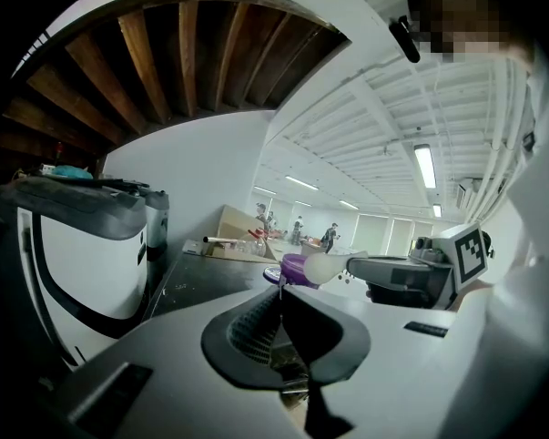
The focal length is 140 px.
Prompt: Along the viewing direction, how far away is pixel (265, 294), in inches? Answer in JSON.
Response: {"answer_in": 3.6}

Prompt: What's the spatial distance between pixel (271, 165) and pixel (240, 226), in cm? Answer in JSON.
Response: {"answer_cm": 288.0}

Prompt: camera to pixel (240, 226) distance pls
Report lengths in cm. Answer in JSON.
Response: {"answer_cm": 153.8}

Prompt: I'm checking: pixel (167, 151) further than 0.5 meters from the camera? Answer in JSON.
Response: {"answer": true}

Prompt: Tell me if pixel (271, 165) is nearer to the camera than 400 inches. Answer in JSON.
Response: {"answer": true}

